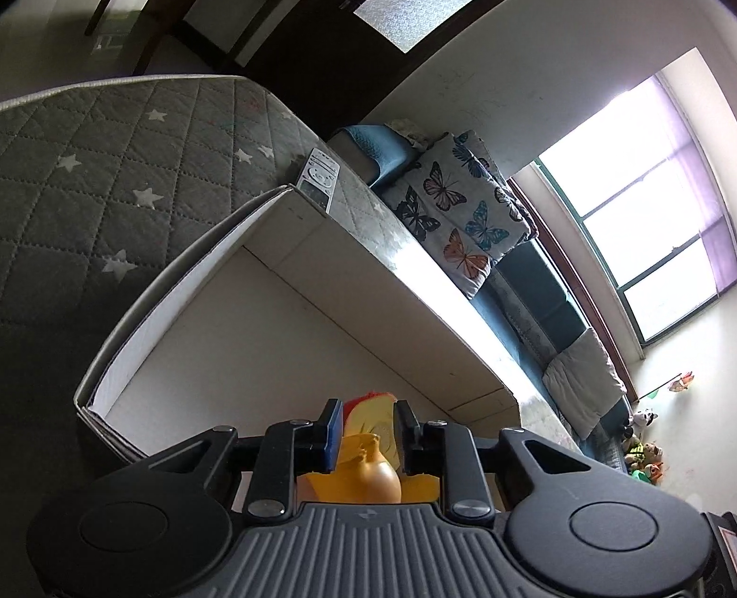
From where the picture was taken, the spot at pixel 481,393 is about 0.30 m away.
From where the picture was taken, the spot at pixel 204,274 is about 0.17 m away.
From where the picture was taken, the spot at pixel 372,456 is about 0.15 m away.
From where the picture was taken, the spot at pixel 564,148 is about 2.08 m away.
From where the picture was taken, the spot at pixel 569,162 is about 2.11 m away.
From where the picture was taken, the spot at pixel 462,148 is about 1.43 m away.
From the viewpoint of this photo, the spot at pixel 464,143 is 1.50 m away.
